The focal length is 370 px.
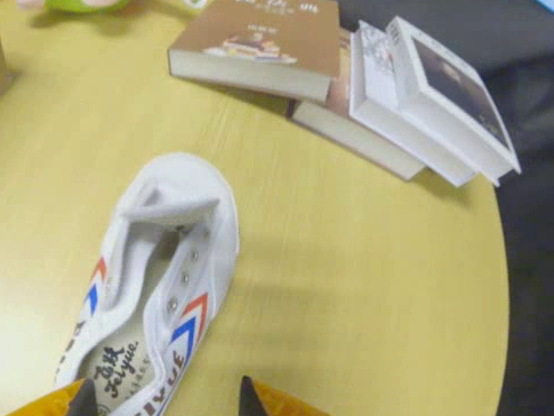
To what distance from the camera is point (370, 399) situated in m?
0.286

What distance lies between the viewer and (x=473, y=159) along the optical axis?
0.396m

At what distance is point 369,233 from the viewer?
0.373 meters

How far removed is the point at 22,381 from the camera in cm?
17.9

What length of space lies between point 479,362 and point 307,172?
0.331m

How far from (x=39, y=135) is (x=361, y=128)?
317 millimetres

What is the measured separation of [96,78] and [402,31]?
40.9cm

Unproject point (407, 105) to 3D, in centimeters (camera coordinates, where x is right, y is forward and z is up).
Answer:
(14.2, 36.8, 12.3)

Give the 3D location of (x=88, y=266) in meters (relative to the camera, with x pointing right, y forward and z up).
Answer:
(-0.134, 0.240, -0.047)

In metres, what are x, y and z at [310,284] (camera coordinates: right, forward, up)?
(0.030, 0.313, -0.073)

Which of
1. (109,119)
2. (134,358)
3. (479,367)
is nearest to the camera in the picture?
(134,358)

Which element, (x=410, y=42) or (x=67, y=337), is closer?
(x=67, y=337)

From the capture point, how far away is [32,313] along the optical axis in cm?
20.4

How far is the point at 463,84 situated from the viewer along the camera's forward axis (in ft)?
1.422

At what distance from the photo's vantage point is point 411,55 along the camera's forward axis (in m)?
0.401

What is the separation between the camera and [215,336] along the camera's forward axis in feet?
0.843

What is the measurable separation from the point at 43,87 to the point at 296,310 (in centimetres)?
33.1

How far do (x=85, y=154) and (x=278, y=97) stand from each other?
0.774 ft

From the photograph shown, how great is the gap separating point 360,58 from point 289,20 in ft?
0.331

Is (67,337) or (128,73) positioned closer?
(67,337)

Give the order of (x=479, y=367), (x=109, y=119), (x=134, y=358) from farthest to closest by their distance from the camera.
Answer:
(x=479, y=367) > (x=109, y=119) > (x=134, y=358)

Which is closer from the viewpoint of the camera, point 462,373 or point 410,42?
point 462,373

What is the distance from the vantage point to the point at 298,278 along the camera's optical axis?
0.311 meters
